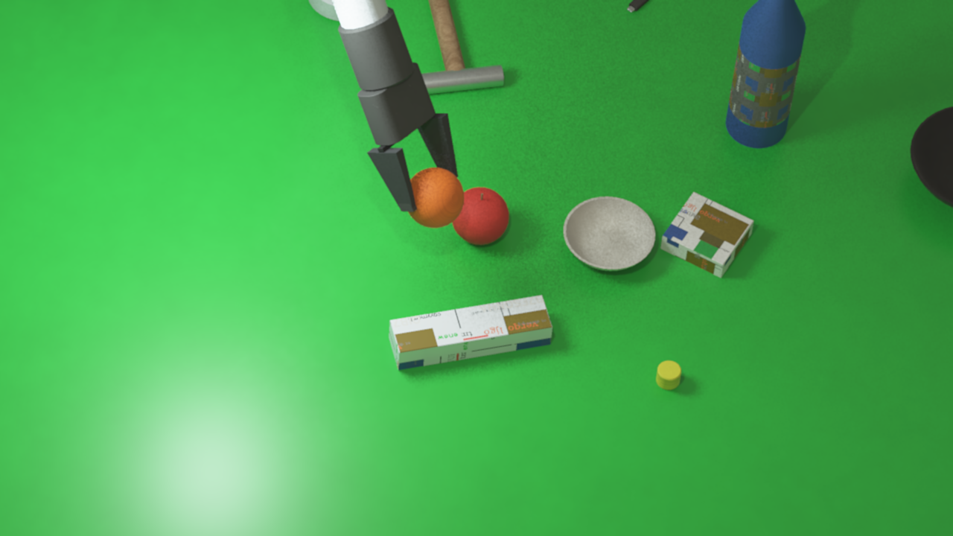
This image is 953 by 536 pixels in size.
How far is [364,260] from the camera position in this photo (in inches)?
164.76

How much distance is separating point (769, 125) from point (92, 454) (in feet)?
3.056

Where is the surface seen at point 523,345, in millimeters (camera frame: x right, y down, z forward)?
(54, 90, 4111)

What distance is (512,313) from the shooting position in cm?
410.5

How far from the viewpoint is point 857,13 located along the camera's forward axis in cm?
446.7

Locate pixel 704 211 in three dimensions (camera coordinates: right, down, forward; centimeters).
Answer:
(27.5, -6.9, 422.4)

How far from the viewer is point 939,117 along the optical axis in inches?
170.00

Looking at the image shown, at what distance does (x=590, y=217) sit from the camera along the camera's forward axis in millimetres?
4228

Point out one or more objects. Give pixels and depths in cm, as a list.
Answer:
- box [706,234]: 420.2 cm
- hammer [454,59]: 435.1 cm

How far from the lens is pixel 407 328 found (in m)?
4.083

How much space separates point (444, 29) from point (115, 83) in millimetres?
415

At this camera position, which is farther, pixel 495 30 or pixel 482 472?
pixel 495 30

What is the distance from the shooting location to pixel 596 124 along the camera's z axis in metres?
4.332

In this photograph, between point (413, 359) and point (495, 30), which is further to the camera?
point (495, 30)

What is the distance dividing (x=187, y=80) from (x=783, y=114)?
28.95 inches

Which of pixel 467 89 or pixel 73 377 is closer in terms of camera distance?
pixel 73 377

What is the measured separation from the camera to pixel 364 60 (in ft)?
12.983

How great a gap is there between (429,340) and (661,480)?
316 mm
